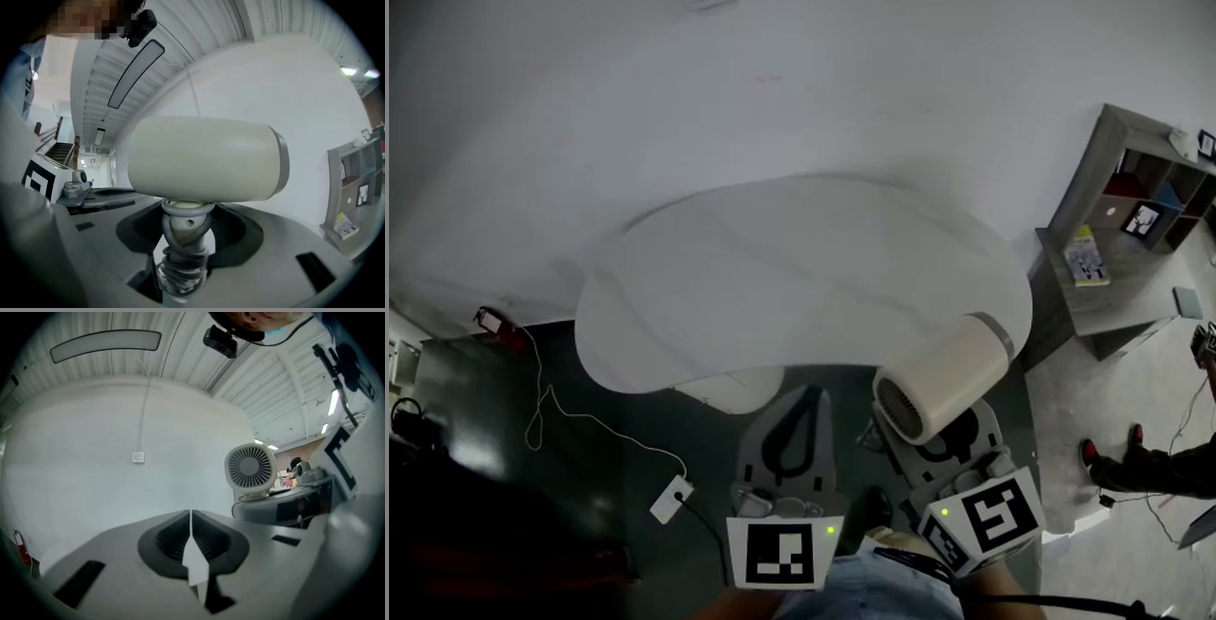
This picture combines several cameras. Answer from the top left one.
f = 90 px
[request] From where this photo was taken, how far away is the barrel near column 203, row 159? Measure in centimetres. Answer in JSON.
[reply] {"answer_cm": 5.3}
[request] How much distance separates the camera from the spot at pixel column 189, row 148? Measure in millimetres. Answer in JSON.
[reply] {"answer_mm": 54}
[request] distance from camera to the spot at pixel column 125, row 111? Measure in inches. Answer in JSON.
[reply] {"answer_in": 63.0}
